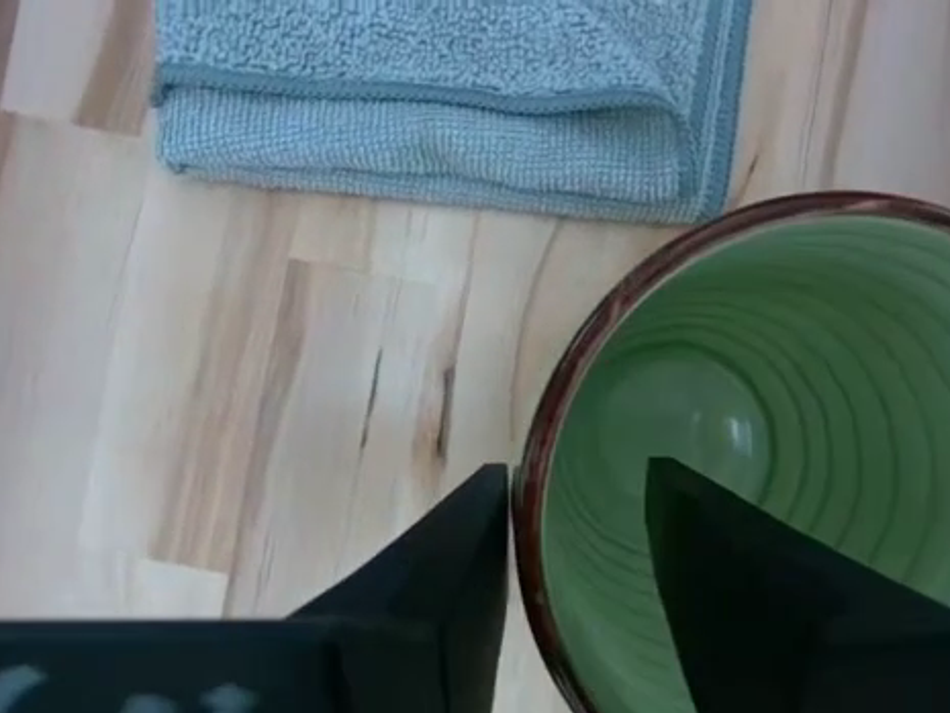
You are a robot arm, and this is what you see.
how far is the grey cloth located at x=536, y=105 away from the gripper tips
Use centimeters. Roughly is fine.
Answer: Roughly 11 centimeters.
how far is the green mug located at x=844, y=354 away from the gripper tips
Use centimeters. Roughly is fine.
Answer: Roughly 6 centimeters.
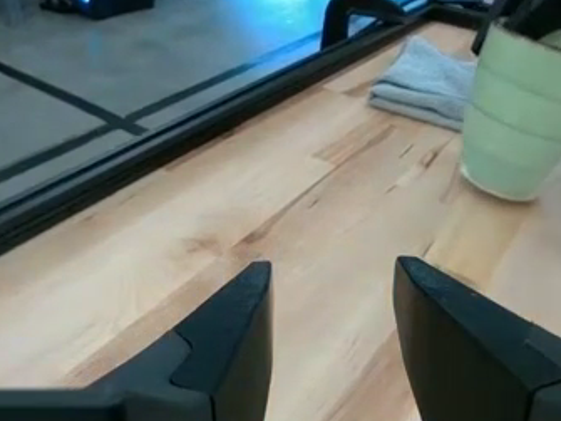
how far is the grey cloth located at x=419, y=91 away from the gripper tips
Use centimeters. Roughly is fine.
Answer: Roughly 41 centimeters.
how far is the green mug located at x=550, y=81 away from the gripper tips
Use centimeters. Roughly is fine.
Answer: Roughly 26 centimeters.
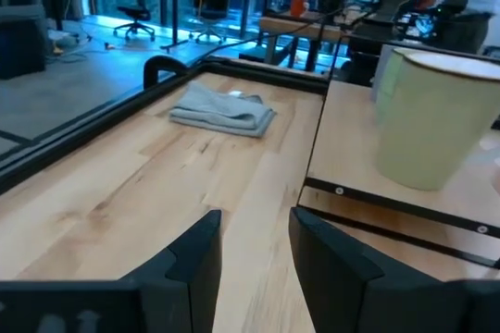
how far is the grey cloth located at x=210, y=110 away from the gripper tips
Use centimeters. Roughly is fine.
Answer: Roughly 41 centimeters.
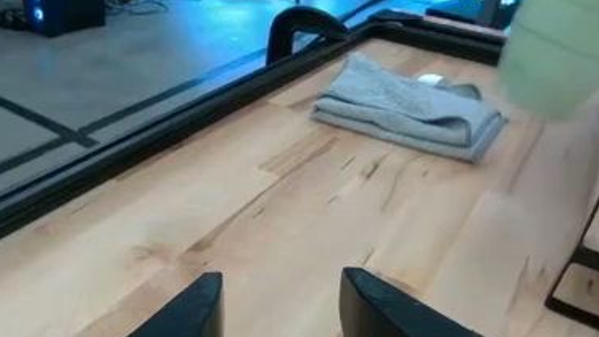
how far is the grey cloth located at x=375, y=102 away from the gripper tips
Use centimeters. Roughly is fine.
Answer: Roughly 42 centimeters.
